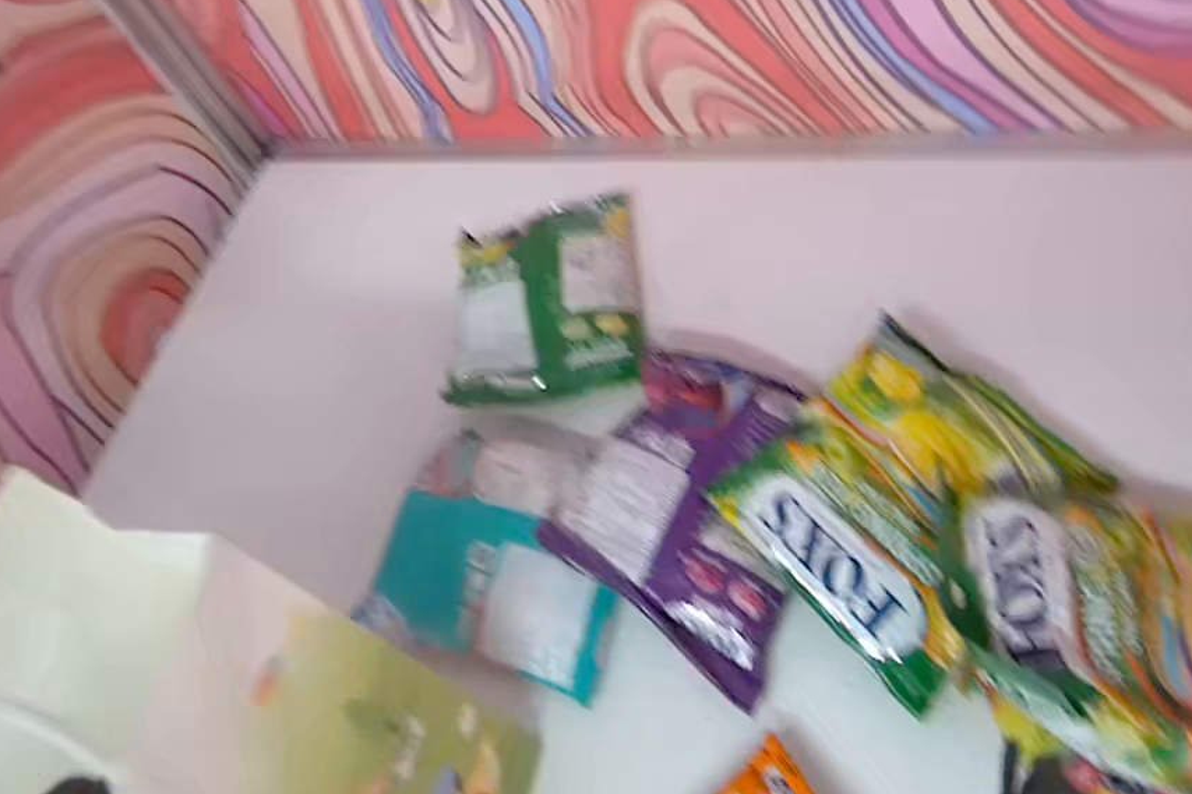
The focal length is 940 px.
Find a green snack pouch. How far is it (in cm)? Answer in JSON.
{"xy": [545, 278], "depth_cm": 62.9}
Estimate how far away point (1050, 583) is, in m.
0.389
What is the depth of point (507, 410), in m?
0.623
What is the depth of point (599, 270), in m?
0.631
